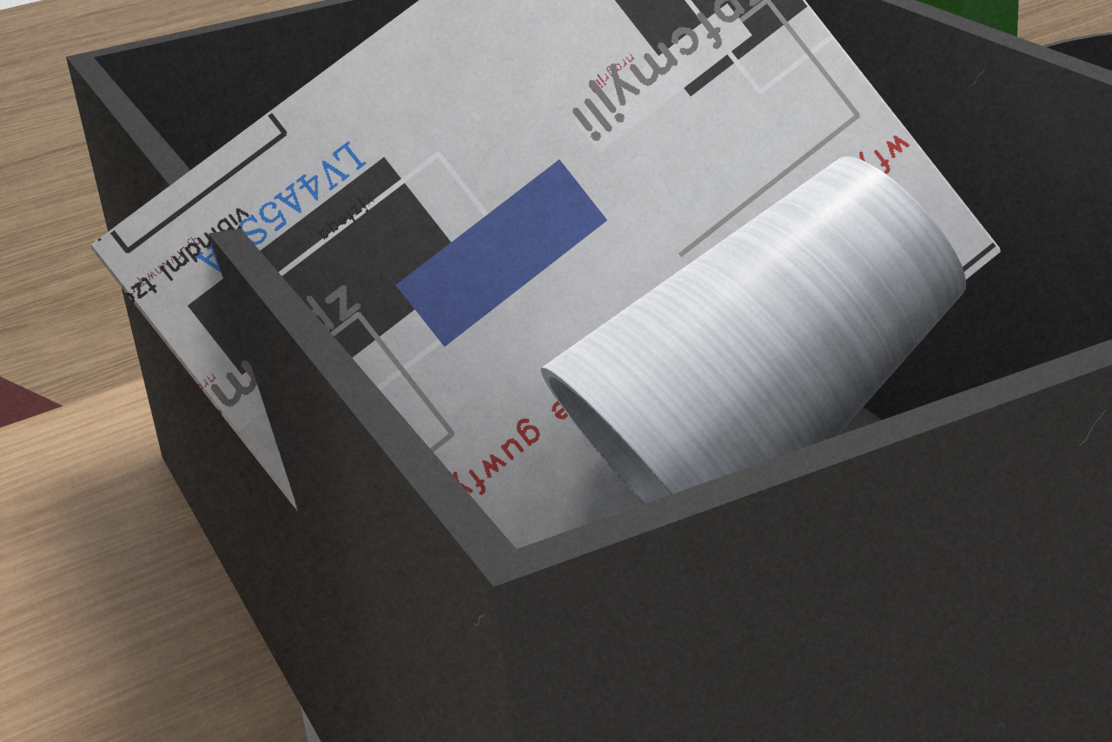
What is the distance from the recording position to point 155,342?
604 millimetres

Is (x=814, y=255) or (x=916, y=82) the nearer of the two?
(x=814, y=255)

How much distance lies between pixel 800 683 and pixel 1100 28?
377.4 cm

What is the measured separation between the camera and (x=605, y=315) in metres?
0.46

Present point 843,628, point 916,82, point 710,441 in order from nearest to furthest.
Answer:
1. point 843,628
2. point 710,441
3. point 916,82

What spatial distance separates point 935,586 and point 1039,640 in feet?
0.13

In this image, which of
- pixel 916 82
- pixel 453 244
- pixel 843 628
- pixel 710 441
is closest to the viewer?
pixel 843 628

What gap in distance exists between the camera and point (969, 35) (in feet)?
1.75

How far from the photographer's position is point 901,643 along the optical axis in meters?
0.35

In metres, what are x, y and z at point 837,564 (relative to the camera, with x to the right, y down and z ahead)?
(0.056, 0.038, 0.332)

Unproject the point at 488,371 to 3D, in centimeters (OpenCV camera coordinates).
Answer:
(-1.8, 0.0, 45.2)

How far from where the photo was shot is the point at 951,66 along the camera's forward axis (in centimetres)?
54.8

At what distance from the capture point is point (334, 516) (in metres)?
0.40

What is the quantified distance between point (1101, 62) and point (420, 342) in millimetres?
431

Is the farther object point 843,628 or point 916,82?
point 916,82

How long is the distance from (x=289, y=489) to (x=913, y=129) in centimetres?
26.2

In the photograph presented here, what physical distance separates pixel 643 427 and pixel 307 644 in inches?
6.06

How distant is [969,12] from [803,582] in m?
2.96

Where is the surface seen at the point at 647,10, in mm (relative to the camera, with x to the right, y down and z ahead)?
(25, -100, 463)

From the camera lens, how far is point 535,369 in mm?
453

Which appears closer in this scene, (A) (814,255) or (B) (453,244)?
(A) (814,255)

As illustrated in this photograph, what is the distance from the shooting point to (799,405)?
0.40 metres

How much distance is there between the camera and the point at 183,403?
0.58 metres
